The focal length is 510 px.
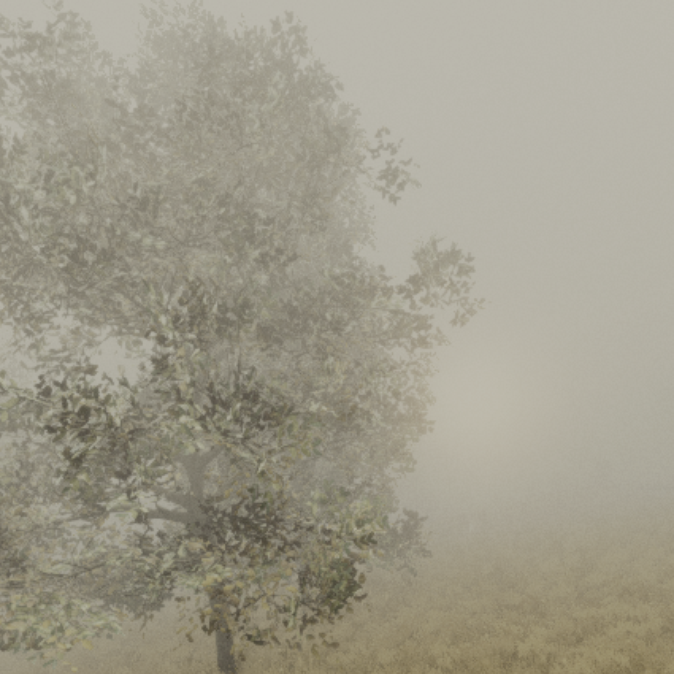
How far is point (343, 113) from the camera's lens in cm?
1606

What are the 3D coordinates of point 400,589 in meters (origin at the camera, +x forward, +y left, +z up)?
(18.04, -2.38, -9.26)

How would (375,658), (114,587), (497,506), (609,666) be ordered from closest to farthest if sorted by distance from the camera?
1. (609,666)
2. (375,658)
3. (114,587)
4. (497,506)

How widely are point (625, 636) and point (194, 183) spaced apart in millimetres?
11092

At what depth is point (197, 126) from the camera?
10.7m

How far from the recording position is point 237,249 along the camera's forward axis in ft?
31.2

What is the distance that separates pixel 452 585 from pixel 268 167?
44.8 ft

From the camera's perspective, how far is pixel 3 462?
13.9 metres

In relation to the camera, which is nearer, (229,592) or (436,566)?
(229,592)

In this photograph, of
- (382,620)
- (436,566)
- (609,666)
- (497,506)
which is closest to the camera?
(609,666)

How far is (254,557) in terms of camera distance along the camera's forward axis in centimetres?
835

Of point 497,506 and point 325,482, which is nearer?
point 325,482

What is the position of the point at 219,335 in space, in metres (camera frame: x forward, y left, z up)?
(8.99, 2.01, 0.01)

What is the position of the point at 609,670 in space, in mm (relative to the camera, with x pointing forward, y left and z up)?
(7357, -4239, -5154)

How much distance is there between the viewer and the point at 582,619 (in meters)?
10.1

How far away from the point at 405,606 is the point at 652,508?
20.8 meters

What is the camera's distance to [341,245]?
16.4 m

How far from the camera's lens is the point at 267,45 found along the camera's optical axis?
12.1 m

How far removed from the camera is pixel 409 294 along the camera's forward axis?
42.1 ft

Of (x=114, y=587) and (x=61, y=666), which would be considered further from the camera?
(x=61, y=666)

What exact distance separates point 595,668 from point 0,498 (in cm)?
1064

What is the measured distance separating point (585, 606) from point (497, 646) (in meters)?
3.31
